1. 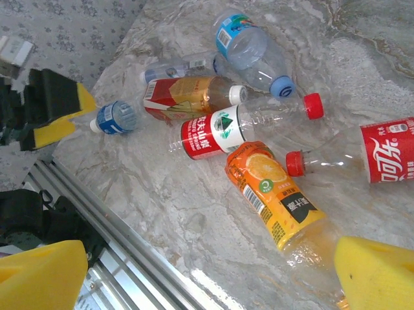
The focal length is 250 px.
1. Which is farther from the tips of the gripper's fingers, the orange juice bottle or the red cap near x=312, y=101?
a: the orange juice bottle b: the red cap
b: the red cap
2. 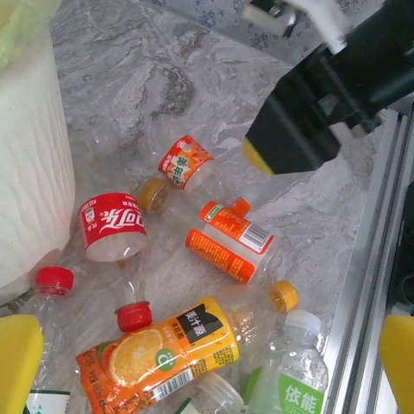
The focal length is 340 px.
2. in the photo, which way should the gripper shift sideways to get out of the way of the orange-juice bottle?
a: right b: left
a: right
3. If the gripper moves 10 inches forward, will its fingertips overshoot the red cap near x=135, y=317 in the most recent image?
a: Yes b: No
a: Yes
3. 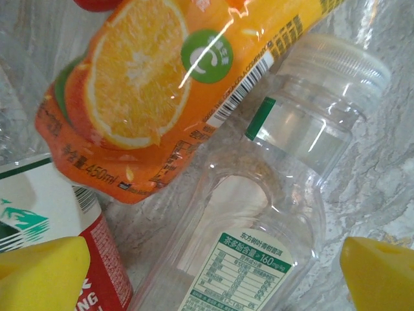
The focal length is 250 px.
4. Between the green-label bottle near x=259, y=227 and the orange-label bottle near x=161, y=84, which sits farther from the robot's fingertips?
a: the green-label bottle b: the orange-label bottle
b: the orange-label bottle
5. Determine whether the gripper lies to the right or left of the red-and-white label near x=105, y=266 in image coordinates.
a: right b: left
a: right
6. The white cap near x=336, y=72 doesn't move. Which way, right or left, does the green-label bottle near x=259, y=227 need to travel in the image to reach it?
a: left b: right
b: right
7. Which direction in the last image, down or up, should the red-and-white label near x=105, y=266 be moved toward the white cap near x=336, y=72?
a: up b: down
a: up
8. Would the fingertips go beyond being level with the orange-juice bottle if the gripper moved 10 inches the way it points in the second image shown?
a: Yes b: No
a: Yes
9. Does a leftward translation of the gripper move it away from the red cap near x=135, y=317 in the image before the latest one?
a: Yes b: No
b: No
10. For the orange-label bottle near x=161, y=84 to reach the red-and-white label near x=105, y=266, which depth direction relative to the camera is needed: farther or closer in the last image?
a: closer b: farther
b: farther
